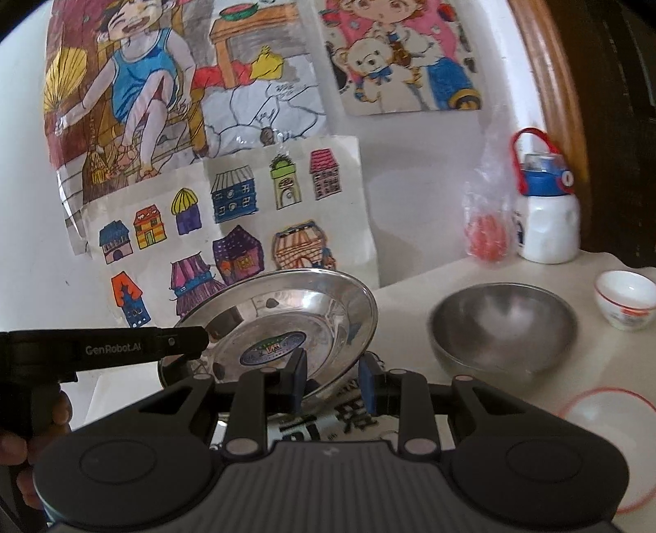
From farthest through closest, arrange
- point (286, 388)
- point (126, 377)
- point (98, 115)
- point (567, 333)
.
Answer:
point (126, 377) > point (98, 115) > point (567, 333) > point (286, 388)

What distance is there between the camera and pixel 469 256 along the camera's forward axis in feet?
1.52

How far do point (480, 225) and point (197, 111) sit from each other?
0.40 m

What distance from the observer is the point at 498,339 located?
22.9 centimetres

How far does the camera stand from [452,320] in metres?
0.25

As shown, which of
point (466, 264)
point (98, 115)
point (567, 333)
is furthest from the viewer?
point (466, 264)

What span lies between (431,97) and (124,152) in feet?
1.42

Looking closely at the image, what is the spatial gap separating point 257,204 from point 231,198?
1.30 inches

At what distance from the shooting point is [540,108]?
14.29 inches

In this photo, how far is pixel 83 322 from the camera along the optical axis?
32.7 cm

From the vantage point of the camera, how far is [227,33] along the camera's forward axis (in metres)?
0.27

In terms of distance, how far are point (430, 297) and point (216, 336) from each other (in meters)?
0.27

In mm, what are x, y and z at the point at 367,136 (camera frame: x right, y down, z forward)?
(48, -198, 371)

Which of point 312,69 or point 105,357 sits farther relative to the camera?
point 312,69

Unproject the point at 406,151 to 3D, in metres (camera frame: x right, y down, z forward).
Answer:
(0.106, -0.189, 0.393)

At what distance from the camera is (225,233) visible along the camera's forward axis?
1.163 feet

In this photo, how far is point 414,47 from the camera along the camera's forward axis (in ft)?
1.13

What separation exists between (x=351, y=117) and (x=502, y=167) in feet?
0.70

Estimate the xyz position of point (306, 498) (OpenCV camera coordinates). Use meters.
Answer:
(-0.004, 0.036, 0.042)

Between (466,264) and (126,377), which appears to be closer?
(126,377)

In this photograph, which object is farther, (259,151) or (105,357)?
(259,151)

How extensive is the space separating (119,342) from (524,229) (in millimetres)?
468

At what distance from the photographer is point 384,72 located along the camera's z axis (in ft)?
1.14
